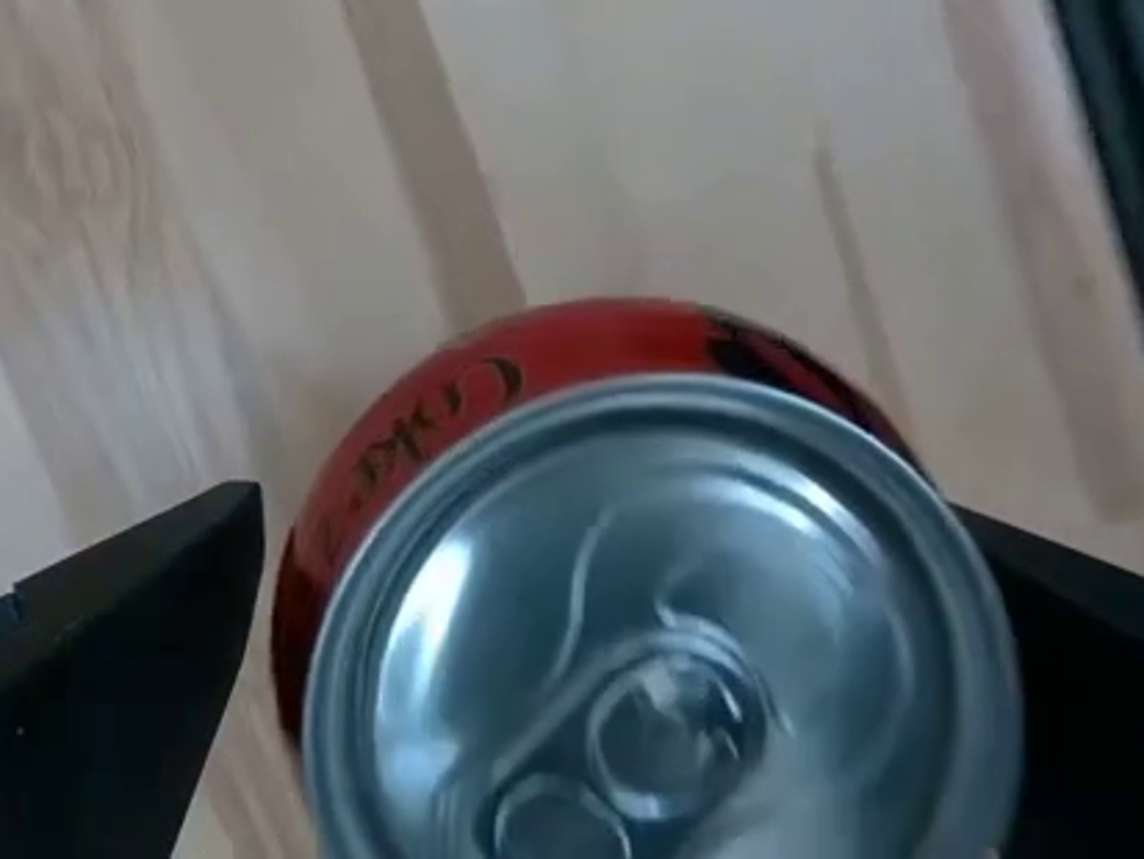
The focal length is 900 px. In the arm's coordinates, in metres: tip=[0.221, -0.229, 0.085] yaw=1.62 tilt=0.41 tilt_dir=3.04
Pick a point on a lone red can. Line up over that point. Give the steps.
Lone red can: at (652, 597)
Where the gripper would land: (561, 528)
Error right in the picture ~ 0.002 m
Error up in the picture ~ -0.001 m
Picture right, in the arm's axes = (cos(yaw), sin(yaw)) = (cos(1.62), sin(1.62)) = (-0.049, 0.999)
Picture up, in the arm's axes = (-sin(yaw), cos(yaw)) = (-0.999, -0.049)
Move = error right * picture right + error up * picture up = 0.002 * (-0.049, 0.999) + (-0.001) * (-0.999, -0.049) = (0.001, 0.002) m
Target = tip + move = (0.221, -0.229) + (0.001, 0.002) = (0.222, -0.227) m
Distance to move = sqrt(0.001**2 + 0.002**2) = 0.002 m
Lined up already (within 0.02 m)? 0.002 < 0.02, so yes
